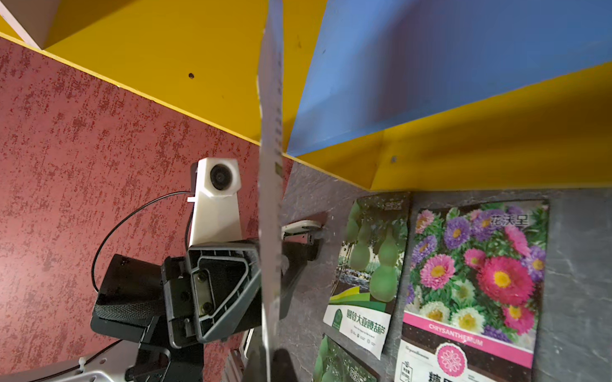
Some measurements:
Input: Depth reading at point <181, 206> in meters? Digits only.
Output: 0.644
Input: How far does the camera sit from point <474, 19> in meters? Digits only.
Output: 0.157
Input: Please report the distance between the lens and point <527, 49>. (in meters) Digits only.
Output: 0.130
Input: Using depth, how far is point <474, 19> from point <413, 63> in meters? Digits only.
Output: 0.035
Input: Given point <3, 299> and point <413, 63>, return the one farther from the camera.
Output: point <3, 299>
Input: Estimate the distance from the camera to point <296, 138>. (in meters) Digits only.
Output: 0.325
Input: Range to point <316, 154> in meters? Digits only.
Output: 0.362
Input: What's the as-the-crow-flies distance from point <296, 138> to point <527, 49> in meters? Digits only.
Output: 0.220
